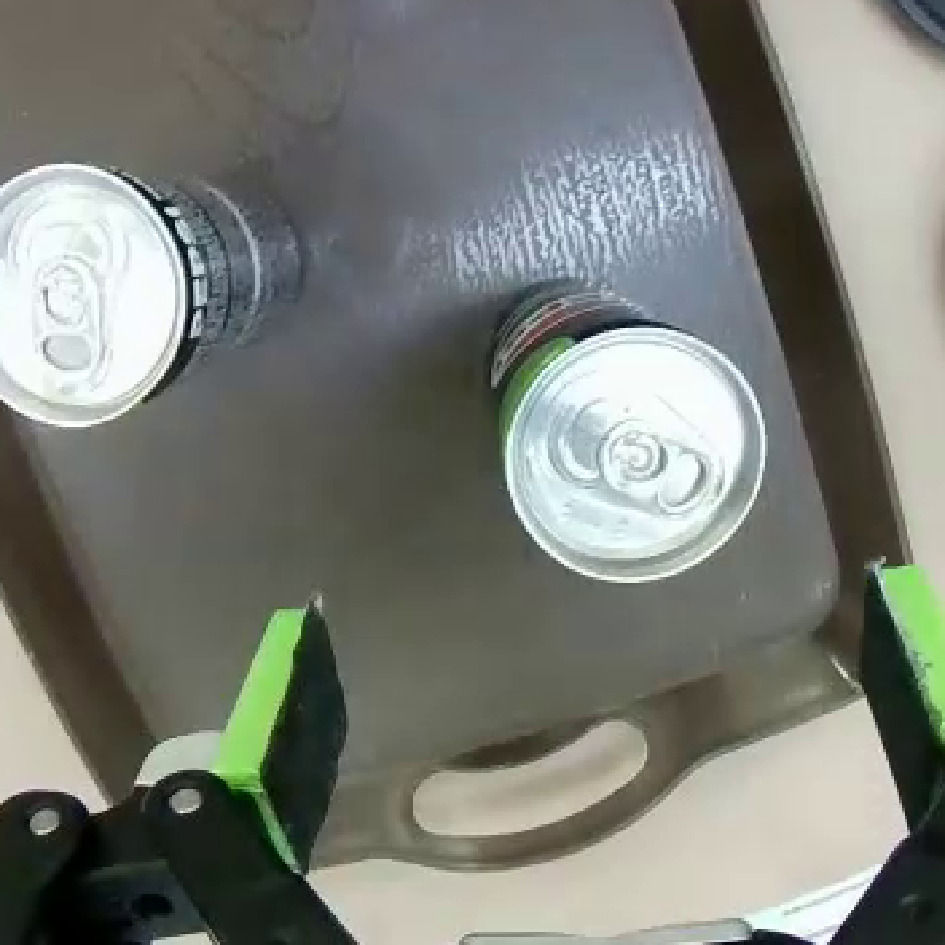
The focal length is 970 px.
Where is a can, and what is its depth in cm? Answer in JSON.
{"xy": [629, 446], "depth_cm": 18.8}
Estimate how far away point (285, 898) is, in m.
0.079
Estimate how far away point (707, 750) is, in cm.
30.9
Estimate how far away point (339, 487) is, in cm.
30.5
